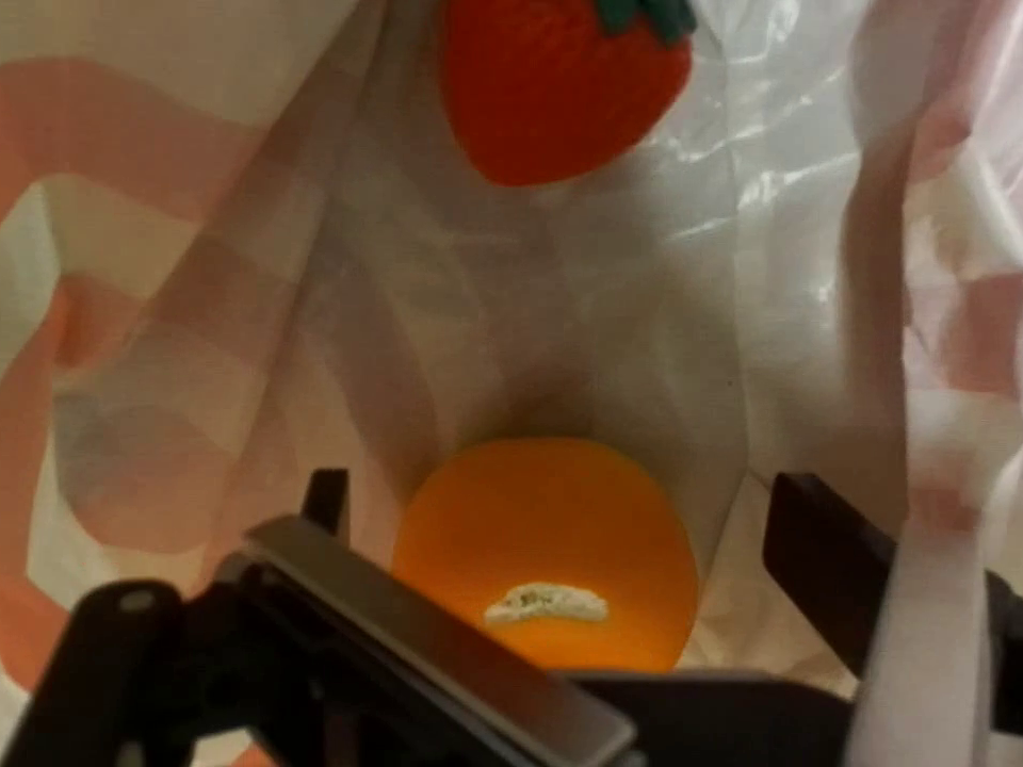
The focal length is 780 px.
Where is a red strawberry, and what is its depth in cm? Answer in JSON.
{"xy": [559, 86], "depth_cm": 14.3}
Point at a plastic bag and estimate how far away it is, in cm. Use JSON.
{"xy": [142, 278], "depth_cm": 18.5}
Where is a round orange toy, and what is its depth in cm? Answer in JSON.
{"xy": [540, 509], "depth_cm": 16.4}
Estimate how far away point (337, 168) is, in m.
0.17
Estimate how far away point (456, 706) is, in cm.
8.0
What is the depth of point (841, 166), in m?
0.16
